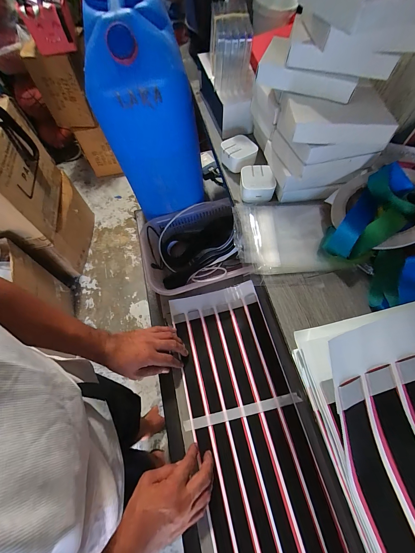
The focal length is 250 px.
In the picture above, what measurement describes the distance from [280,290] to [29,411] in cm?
29.7

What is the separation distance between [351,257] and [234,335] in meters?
0.340

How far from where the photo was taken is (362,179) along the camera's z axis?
11.92 inches

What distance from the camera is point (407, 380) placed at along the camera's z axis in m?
0.216

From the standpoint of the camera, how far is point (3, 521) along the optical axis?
0.190m

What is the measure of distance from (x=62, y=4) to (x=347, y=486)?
2.351 meters

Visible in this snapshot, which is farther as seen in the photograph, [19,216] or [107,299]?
[107,299]

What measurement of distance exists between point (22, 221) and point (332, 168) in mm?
1211

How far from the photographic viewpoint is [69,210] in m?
1.532

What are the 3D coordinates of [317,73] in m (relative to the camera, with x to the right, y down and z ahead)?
(0.118, -0.217, 0.264)

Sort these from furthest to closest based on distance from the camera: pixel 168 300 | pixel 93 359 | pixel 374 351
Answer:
pixel 168 300, pixel 93 359, pixel 374 351

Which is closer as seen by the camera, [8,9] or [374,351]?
[374,351]

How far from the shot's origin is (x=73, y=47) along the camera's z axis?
1.406 m

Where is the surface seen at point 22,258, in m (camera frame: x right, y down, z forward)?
(-0.883, -0.088, 1.178)

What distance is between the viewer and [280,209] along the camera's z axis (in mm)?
341

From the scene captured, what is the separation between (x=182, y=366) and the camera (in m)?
0.533

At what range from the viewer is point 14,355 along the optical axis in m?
0.260

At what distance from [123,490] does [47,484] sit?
0.916 ft

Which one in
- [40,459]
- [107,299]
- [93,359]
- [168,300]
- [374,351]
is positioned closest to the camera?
[374,351]

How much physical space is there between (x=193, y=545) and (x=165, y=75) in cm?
81.1

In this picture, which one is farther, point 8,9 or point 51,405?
point 8,9

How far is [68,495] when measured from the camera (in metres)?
0.258

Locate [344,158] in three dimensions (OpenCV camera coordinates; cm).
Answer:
(15.9, -13.7, 28.7)
